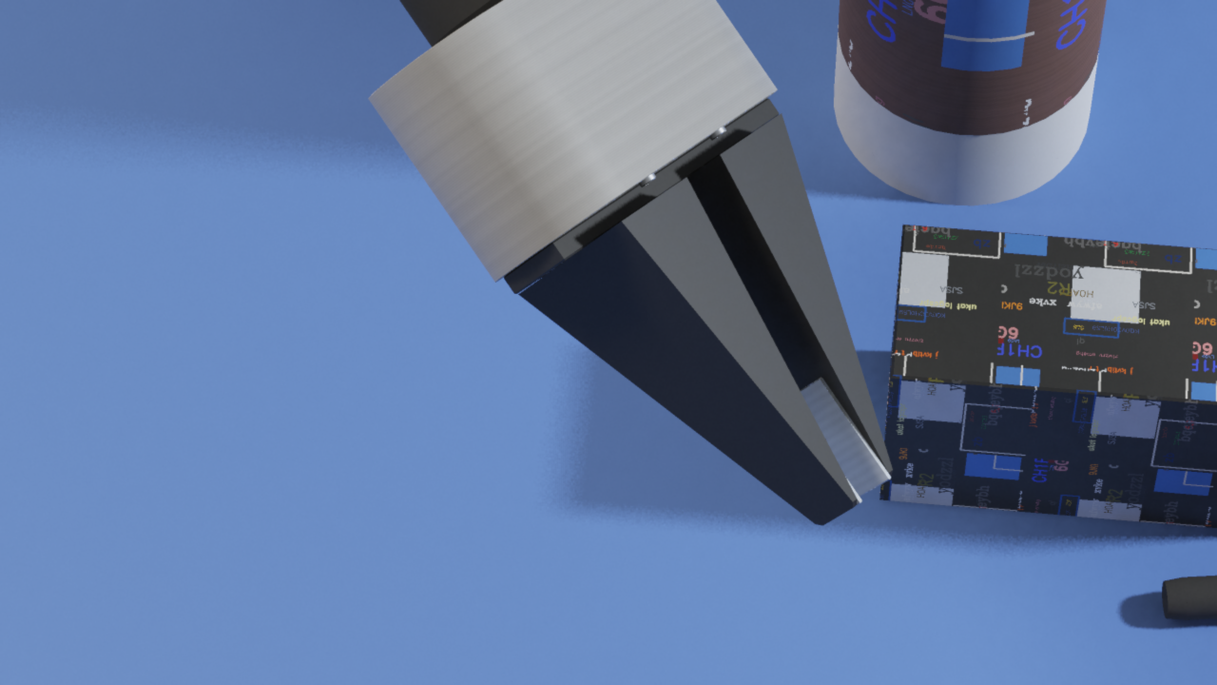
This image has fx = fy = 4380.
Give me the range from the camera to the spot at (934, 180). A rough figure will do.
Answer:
about 1.5 m
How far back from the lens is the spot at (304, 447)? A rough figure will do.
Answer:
about 1.4 m
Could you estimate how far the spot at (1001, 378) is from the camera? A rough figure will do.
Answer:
about 1.4 m
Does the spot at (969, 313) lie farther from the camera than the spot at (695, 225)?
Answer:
yes
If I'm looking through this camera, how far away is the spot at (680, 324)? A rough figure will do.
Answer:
about 1.2 m
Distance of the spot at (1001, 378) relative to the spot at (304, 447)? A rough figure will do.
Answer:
about 0.2 m
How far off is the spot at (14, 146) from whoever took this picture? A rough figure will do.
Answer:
about 1.5 m
